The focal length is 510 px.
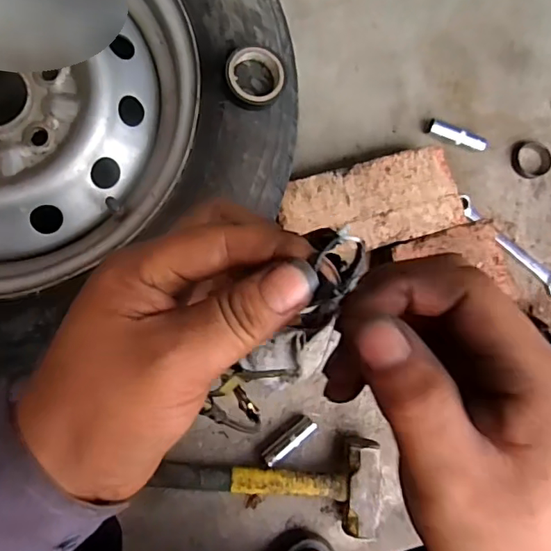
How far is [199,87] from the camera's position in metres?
0.483

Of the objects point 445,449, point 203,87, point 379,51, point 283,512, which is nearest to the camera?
point 445,449

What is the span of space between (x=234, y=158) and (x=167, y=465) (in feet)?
1.306

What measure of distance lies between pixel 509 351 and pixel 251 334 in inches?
3.45

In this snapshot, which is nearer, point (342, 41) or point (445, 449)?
point (445, 449)

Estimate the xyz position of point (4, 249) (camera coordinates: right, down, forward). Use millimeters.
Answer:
(-274, -27, 469)

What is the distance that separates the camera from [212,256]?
0.636 ft

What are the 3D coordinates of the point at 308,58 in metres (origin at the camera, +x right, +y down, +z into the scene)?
(0.038, -0.308, 0.719)

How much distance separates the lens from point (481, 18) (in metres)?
0.774

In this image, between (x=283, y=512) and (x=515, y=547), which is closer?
(x=515, y=547)

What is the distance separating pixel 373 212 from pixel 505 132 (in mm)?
259

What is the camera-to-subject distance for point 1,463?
6.76 inches

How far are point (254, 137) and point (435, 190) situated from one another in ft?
1.001

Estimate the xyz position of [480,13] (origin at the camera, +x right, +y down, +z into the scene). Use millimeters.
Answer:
(282, -380, 775)

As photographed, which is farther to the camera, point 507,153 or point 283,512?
point 507,153

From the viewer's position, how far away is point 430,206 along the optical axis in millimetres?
684

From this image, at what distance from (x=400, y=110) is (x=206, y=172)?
37.8cm

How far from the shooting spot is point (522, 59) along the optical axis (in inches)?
31.28

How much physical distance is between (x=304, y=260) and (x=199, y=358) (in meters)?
0.052

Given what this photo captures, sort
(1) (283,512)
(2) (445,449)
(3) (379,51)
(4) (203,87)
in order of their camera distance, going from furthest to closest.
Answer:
(3) (379,51) > (1) (283,512) > (4) (203,87) > (2) (445,449)

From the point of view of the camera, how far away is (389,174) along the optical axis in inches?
26.84

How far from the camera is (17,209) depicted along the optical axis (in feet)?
1.495

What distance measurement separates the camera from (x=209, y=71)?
18.94 inches
